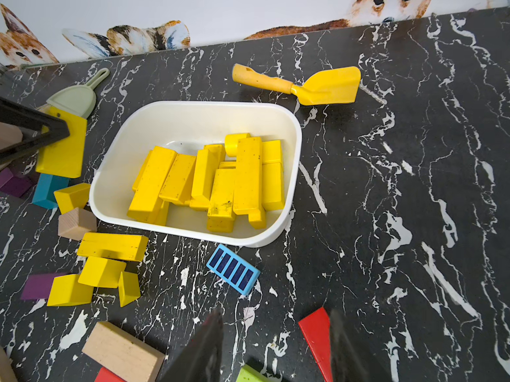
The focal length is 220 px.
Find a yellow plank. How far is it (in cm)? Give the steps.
Location: (247, 197)
Edge pixels: (247, 214), (248, 138)
Span in pixels = √((248 − 247)² + (214 − 138)²) = 76 px
Real span ≈ 9.2 cm
Depth = focal length × real span / span in pixels = 220 × 9.2 / 76 = 26.6 cm
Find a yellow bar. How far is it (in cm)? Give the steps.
Location: (175, 193)
Edge pixels: (172, 203), (187, 155)
Span in pixels = √((187 − 172)² + (203 − 155)²) = 50 px
Real span ≈ 6.0 cm
Depth = focal length × real span / span in pixels = 220 × 6.0 / 50 = 26.4 cm
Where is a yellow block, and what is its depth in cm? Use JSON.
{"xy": [70, 292], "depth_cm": 25.6}
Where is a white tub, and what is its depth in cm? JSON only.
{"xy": [181, 126], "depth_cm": 32.7}
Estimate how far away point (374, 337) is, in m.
0.216
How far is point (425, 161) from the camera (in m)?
0.277
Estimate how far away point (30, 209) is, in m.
0.353
